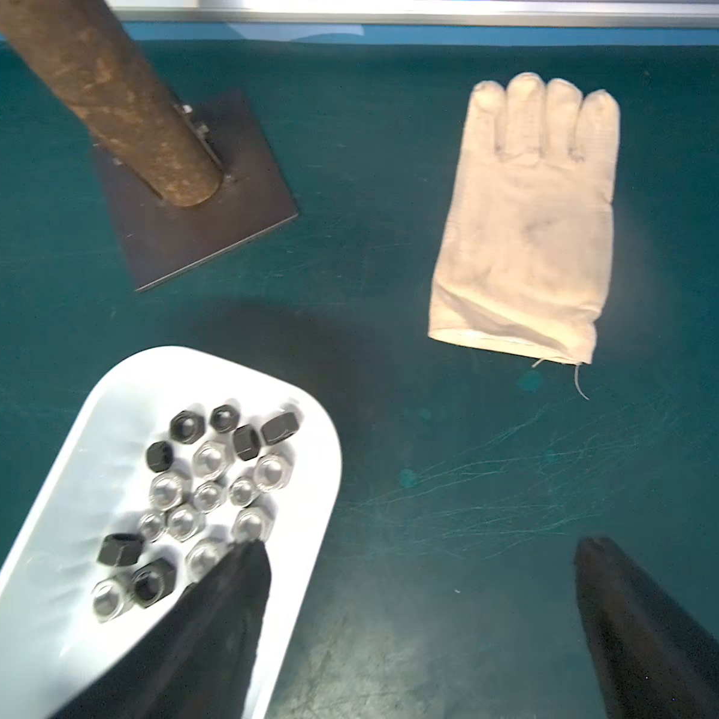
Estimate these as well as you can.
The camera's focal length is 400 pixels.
Question: For the box seen at [43, 590], give the up-or-down offset from the gripper's boresight in the wrist image. (in inches)
Answer: down: 5.8 in

Question: What move in the plane at right angles to the fingers makes the tool tip face the brown trunk seen at [130, 105] head-on (inches)?
Answer: left: 7.0 in, then up: 4.1 in

Question: which way to nudge the arm for the box seen at [43, 590], left or right
Answer: left

